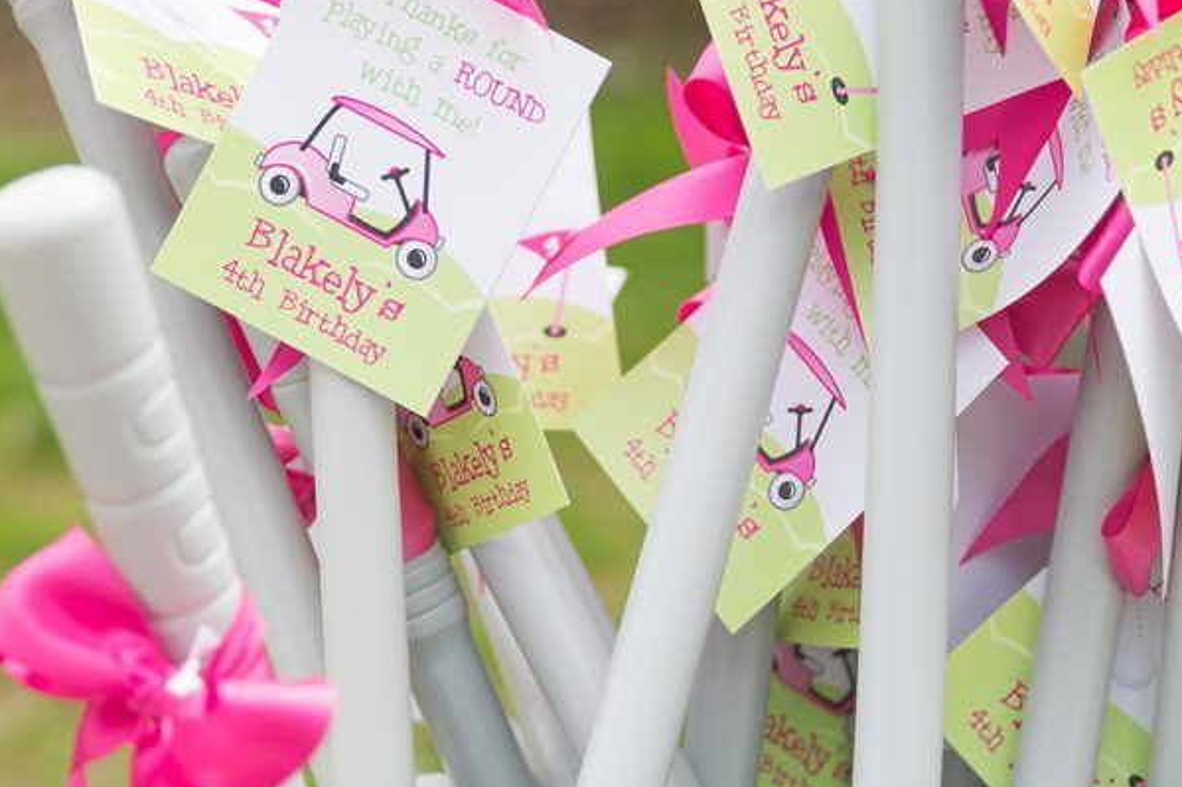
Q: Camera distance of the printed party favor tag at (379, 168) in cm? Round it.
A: 90 cm.
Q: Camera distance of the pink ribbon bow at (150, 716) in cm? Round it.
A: 76 cm.
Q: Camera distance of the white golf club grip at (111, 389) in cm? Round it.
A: 71 cm.
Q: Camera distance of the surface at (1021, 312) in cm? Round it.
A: 97 cm.
